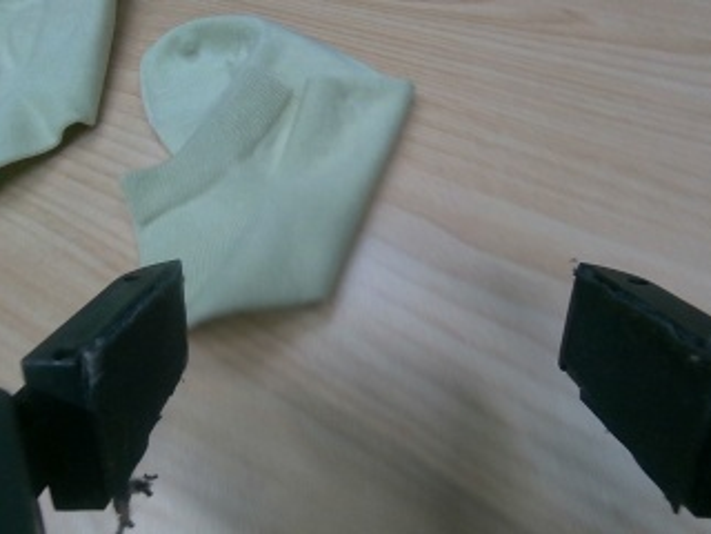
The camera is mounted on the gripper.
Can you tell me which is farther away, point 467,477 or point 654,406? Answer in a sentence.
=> Of point 467,477 and point 654,406, the camera is farther from point 467,477.
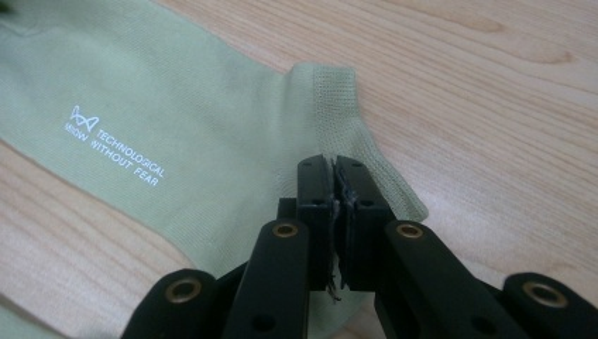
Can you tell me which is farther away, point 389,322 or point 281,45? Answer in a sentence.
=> Of point 389,322 and point 281,45, the camera is farther from point 281,45.
